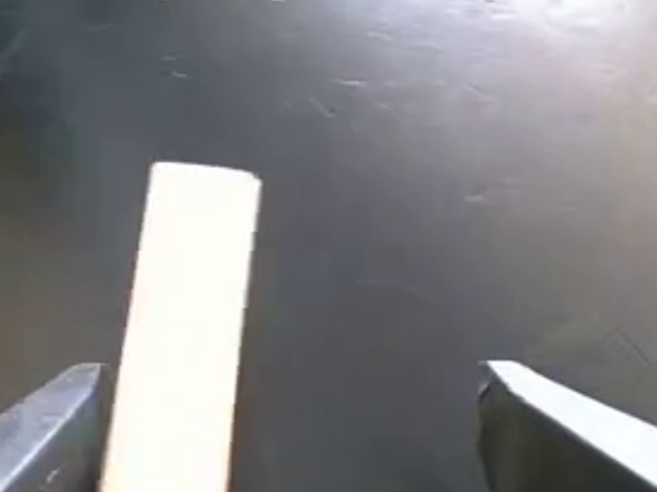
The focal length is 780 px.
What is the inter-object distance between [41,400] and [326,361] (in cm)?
5.2

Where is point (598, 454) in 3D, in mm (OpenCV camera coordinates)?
(26, 21, 80)

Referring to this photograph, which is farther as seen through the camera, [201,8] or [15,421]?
[201,8]

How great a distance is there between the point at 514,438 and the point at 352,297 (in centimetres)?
4.4

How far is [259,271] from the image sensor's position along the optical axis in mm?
134

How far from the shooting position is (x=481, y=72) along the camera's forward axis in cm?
16.2

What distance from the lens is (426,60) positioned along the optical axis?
0.161 meters

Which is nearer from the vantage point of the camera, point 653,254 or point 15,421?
point 15,421

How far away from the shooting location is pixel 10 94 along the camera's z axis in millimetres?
143

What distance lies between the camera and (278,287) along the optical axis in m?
0.133

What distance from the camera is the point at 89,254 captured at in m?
0.130

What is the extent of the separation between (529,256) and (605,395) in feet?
0.087

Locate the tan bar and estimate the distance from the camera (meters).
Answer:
(175, 392), 0.092 meters

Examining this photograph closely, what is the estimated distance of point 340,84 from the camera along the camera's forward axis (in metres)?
0.155

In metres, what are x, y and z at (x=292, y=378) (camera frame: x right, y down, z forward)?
(-0.006, 0.021, 0.126)

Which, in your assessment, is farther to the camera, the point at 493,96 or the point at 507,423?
the point at 493,96

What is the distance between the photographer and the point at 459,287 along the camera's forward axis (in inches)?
5.43

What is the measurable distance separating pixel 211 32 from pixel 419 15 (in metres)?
0.044
